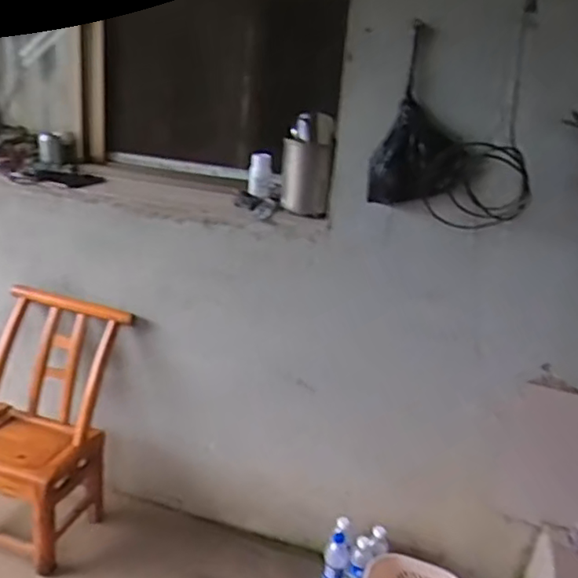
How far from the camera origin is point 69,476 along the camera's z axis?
1.80 m

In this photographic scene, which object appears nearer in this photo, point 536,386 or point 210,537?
point 536,386

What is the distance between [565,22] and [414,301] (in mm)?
752

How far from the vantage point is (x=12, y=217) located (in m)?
1.91

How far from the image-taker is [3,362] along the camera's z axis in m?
1.95

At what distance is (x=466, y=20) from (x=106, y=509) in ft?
5.82

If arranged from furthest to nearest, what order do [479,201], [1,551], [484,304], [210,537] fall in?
1. [210,537]
2. [1,551]
3. [484,304]
4. [479,201]

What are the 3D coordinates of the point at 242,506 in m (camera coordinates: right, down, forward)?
(-0.156, 0.728, 2.011)

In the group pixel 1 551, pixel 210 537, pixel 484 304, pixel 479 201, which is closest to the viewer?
pixel 479 201

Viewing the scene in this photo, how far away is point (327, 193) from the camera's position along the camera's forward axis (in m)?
1.67

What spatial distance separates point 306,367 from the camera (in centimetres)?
179.6

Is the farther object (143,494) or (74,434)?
(143,494)

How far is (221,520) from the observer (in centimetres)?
203.9

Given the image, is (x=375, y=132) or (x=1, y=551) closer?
(x=375, y=132)

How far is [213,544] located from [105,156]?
1.34m

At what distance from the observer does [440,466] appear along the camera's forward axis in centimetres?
180.7

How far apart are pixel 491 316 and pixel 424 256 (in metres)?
0.23

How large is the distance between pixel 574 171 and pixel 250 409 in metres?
1.15

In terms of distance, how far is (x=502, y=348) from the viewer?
1570 millimetres

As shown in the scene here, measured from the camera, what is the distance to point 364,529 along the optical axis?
188.5 cm

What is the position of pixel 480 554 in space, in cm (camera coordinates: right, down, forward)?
(58.4, 81.0, 184.0)

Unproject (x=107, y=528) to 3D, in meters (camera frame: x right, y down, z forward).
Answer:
(-0.585, 0.771, 1.936)

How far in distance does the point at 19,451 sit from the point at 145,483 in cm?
43.6
